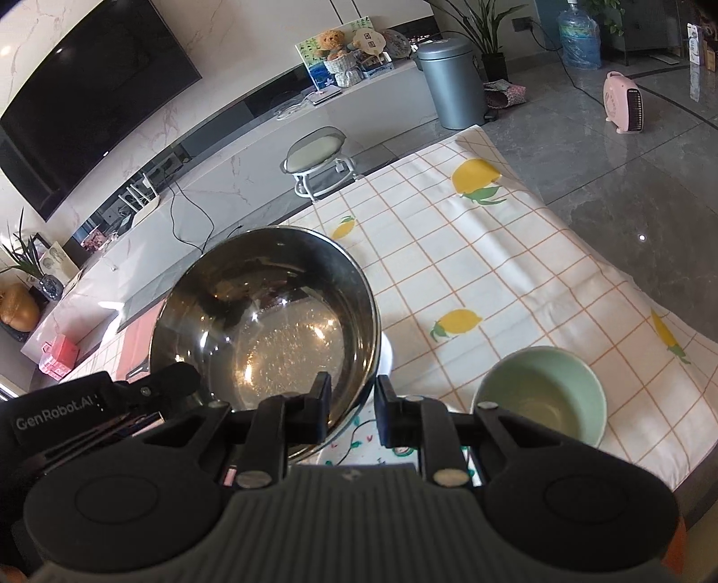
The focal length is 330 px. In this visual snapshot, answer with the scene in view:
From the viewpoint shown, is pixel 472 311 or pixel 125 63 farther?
pixel 125 63

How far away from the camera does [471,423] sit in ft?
0.274

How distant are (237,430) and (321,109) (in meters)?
1.496

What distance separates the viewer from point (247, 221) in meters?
1.509

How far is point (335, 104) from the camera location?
1294mm

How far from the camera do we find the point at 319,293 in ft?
0.587

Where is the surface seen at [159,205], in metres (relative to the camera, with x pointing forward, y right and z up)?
(1.384, -0.932, 0.468)

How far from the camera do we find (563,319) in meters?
0.268

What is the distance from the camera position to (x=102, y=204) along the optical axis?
144.6 cm

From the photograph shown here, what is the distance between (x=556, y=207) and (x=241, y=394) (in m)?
1.018

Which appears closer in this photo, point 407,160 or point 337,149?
point 407,160

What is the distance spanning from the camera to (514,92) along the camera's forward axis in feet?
4.005

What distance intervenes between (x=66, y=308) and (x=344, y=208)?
6.651 feet

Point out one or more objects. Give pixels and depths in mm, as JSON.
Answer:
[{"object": "steel bowl", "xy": [264, 324], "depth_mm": 190}]

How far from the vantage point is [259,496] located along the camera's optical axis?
0.050 meters

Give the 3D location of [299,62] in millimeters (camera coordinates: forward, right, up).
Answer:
(1313, -261, 1162)

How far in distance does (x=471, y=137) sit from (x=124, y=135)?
1.535 metres
